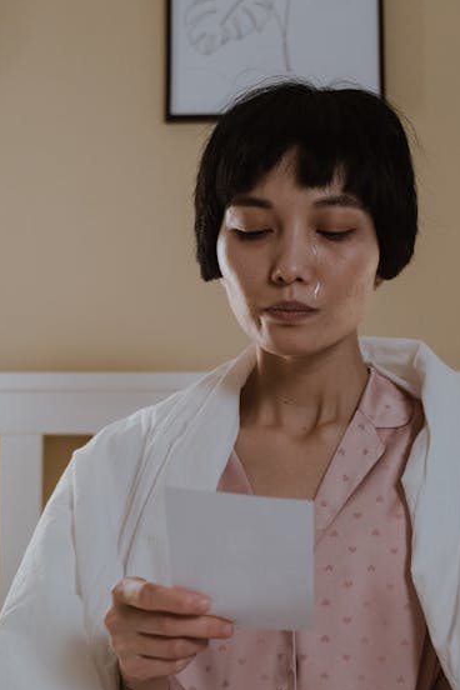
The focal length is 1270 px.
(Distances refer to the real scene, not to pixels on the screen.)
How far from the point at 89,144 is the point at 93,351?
284 mm

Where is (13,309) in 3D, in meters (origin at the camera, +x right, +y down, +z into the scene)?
(-0.29, -0.05, 1.71)

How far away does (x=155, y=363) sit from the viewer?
168cm

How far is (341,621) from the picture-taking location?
106cm

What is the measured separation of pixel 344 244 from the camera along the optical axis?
1117 millimetres

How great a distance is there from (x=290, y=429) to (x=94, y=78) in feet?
2.49

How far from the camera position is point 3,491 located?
1.59m

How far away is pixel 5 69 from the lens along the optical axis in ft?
5.82

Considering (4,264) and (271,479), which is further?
(4,264)

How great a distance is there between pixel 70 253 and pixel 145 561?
29.0 inches

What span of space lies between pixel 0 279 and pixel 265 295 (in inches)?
27.6

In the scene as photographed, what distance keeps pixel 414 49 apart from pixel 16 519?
813mm

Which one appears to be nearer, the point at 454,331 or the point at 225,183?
the point at 225,183

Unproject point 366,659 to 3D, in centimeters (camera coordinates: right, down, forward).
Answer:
(12, 27, 106)

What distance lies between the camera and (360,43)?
1714 mm

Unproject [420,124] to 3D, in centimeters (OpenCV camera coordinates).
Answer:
(25, -29, 171)

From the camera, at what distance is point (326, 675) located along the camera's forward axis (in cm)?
105

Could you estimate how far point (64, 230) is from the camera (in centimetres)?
173

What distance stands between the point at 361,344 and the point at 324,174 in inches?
9.3

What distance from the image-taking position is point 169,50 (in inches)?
68.4
